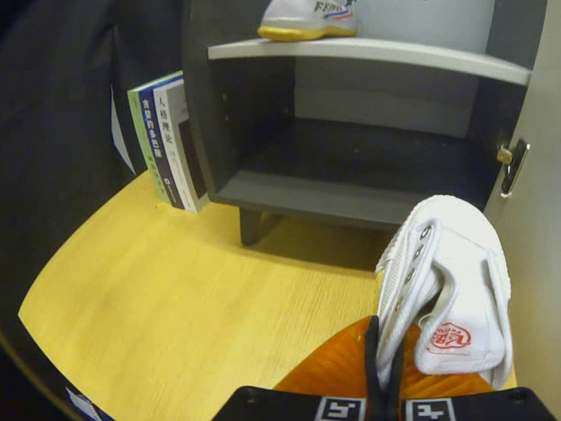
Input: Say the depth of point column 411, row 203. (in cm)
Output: It's 31 cm away.
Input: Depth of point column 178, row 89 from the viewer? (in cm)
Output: 40 cm.
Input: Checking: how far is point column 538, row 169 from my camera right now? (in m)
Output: About 0.15 m from the camera.
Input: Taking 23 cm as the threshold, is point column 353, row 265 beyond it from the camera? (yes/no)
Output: yes
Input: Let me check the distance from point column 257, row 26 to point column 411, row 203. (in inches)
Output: Around 13 in, point to point.
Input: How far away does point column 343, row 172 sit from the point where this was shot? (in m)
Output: Around 0.38 m.
